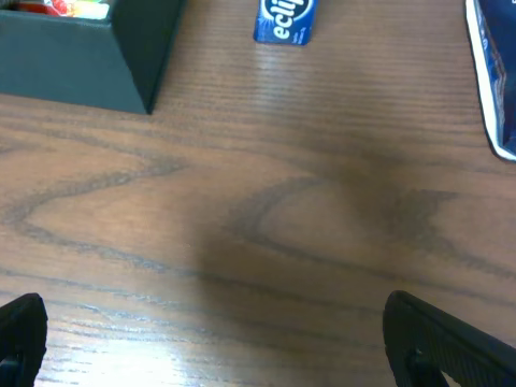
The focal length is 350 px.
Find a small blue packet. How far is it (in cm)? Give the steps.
Pixel: (275, 30)
Edge pixels: (256, 22), (313, 22)
Size in pixels = 313 - 256 = 57 px
Real size ≈ 3.7 cm
Distance from the camera = focal length × real size / size in pixels = 350 × 3.7 / 57 = 22.7 cm
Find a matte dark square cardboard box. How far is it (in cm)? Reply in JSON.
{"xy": [66, 59], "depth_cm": 19.0}
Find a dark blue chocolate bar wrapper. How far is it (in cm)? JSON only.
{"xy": [510, 41], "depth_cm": 21.2}
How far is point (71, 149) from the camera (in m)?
0.22
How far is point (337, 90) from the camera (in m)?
0.23
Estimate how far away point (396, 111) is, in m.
0.22
